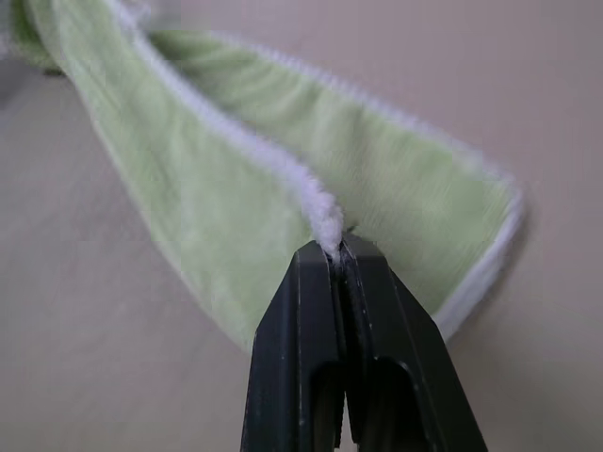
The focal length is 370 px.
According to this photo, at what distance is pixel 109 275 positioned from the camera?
7.85 inches

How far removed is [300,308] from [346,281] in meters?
0.01

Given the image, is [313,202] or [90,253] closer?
[313,202]

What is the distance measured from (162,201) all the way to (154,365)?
8.1cm

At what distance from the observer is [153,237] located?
0.20 m

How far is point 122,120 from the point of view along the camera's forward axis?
0.759 feet

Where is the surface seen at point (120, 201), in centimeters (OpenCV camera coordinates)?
(-10.9, -1.5, 23.0)

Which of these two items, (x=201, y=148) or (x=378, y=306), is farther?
(x=201, y=148)

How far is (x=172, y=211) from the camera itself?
18.9 centimetres

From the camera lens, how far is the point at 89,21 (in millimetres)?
272

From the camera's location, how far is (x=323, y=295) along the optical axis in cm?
6.7

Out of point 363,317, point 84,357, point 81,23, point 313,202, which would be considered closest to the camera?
point 363,317

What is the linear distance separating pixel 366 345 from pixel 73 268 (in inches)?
7.95

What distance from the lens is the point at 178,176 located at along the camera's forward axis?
0.649 feet

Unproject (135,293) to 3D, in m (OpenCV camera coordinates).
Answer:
(-0.082, 0.034, 0.188)

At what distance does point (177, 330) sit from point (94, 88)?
0.599 ft

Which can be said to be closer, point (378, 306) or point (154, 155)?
point (378, 306)

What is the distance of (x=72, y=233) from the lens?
225 mm

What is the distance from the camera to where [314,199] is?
0.356 feet

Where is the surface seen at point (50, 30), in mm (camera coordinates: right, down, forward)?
(-191, -152, 287)

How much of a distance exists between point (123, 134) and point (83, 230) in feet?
0.21

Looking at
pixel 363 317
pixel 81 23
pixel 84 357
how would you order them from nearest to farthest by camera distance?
pixel 363 317 → pixel 84 357 → pixel 81 23
